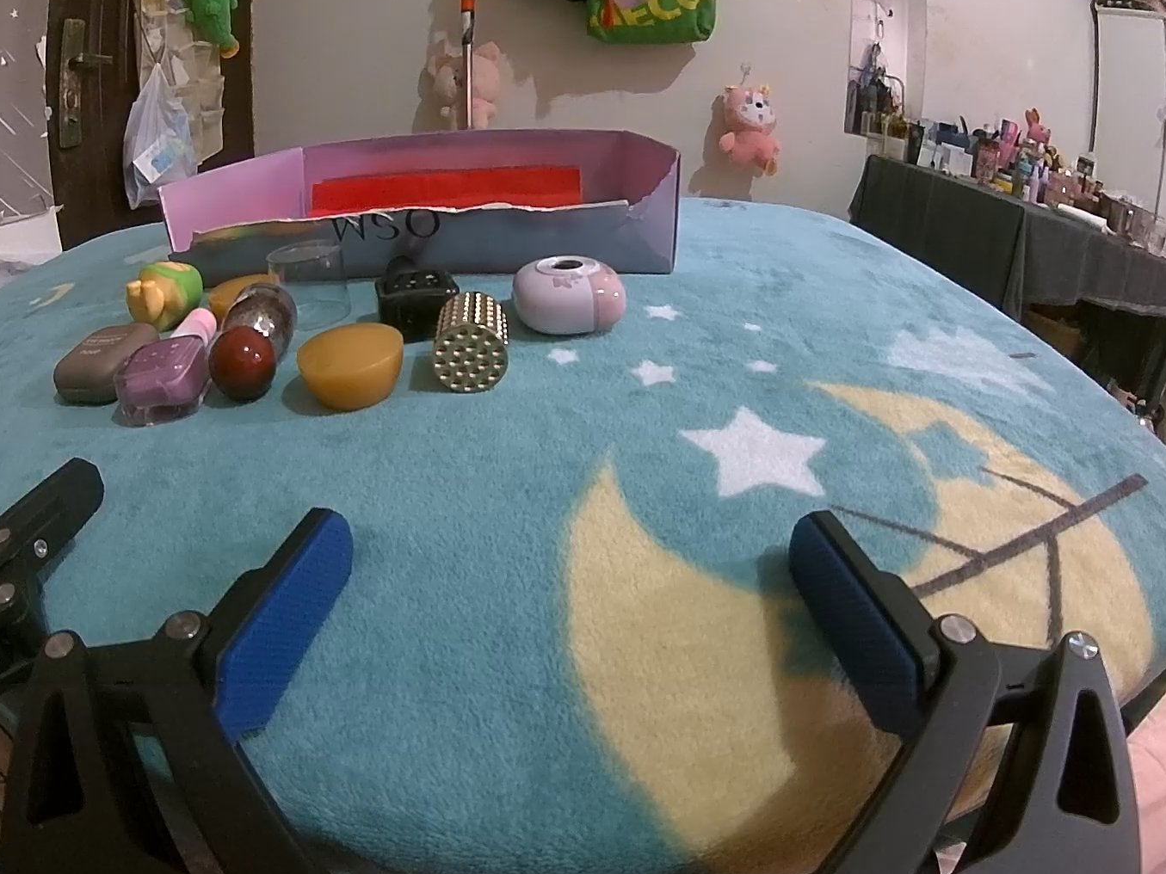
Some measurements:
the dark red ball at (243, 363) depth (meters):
0.157
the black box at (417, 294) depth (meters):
0.202
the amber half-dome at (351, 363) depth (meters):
0.158
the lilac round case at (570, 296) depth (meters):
0.203
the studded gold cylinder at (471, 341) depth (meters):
0.168
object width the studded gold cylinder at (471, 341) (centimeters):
2.5
